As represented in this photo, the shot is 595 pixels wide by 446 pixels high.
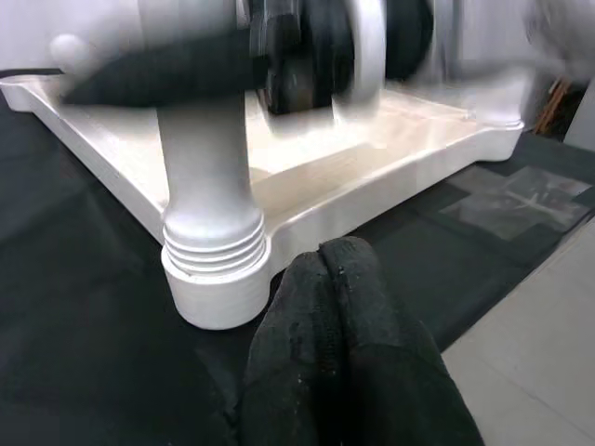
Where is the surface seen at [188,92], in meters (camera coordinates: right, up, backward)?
(-0.032, 0.040, -0.110)

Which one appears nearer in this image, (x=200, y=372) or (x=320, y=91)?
(x=320, y=91)

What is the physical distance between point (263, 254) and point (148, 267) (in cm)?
8.6

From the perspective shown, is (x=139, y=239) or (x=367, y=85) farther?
(x=139, y=239)

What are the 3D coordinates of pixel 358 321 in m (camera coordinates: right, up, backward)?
(0.010, -0.016, -0.064)

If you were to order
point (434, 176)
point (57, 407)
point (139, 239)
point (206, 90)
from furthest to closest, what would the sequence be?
point (434, 176), point (139, 239), point (57, 407), point (206, 90)

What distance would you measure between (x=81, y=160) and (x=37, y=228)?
0.100 metres

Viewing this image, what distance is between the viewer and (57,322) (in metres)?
0.188

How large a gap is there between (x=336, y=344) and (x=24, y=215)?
285 mm

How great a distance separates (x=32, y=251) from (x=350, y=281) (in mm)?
238

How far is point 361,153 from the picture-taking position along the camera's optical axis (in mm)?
350

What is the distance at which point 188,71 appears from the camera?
0.106 m

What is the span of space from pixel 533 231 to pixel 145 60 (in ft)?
0.951

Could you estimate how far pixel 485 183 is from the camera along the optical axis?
1.140 ft

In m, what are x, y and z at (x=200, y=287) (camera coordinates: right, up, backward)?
(-0.043, -0.027, -0.166)

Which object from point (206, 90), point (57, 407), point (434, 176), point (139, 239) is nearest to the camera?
point (206, 90)

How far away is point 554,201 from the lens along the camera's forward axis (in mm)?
330

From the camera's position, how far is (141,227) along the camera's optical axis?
25.5 cm

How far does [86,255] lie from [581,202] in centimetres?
40.1

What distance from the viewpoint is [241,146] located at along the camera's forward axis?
146mm

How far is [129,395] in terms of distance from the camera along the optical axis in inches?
6.25

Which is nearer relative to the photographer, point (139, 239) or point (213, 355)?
point (213, 355)

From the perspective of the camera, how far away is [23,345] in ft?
0.577
